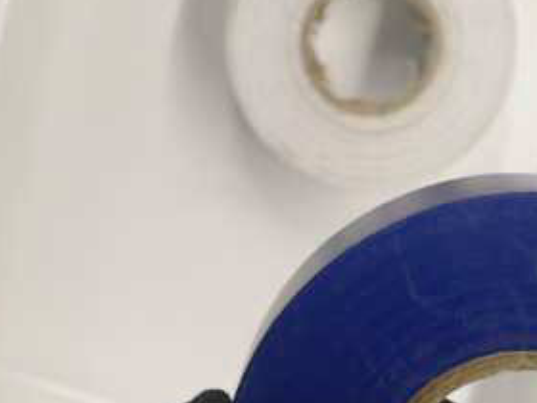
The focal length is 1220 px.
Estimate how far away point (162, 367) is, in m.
0.361
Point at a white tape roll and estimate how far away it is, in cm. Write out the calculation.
Location: (373, 33)
Endpoints: (229, 56), (513, 56)
Size in pixels = 513 - 229 = 284 px
True size: about 7.6 cm
Depth = focal length * true size / size in pixels = 1220 * 7.6 / 284 = 32.6 cm
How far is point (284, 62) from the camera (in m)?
0.328
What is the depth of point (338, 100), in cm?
32.9
